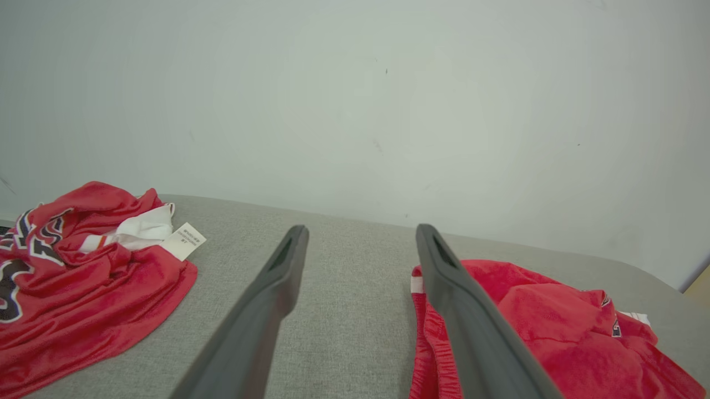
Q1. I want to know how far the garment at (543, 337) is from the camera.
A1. Roughly 22.1 centimetres from the viewpoint.

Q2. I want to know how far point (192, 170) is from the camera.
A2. Roughly 64.6 centimetres from the viewpoint.

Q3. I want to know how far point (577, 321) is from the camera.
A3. Roughly 22.9 centimetres from the viewpoint.

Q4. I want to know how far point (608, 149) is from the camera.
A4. Roughly 73.3 centimetres from the viewpoint.

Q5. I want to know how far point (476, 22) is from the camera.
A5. Roughly 57.7 centimetres from the viewpoint.

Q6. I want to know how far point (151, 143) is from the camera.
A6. Roughly 61.2 centimetres from the viewpoint.

